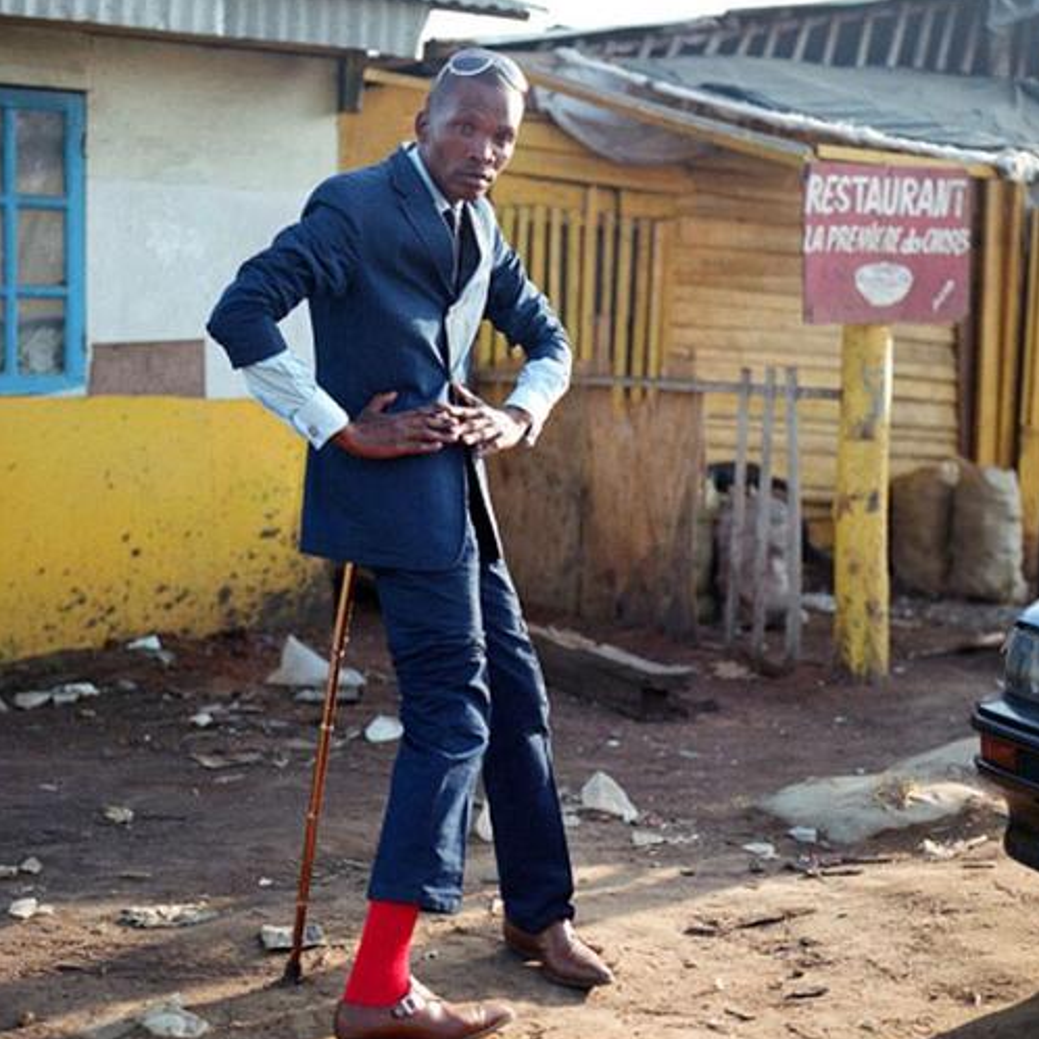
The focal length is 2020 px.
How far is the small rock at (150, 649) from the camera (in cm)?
907.8
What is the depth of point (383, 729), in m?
7.961
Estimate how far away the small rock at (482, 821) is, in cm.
645.7
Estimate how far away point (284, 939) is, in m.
5.039
